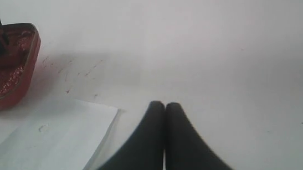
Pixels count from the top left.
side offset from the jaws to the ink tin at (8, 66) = Left 21.6 cm.
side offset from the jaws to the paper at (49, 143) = Left 12.8 cm.
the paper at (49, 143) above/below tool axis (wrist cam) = Down 13.7 cm.
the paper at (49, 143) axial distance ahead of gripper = 15.5 cm.
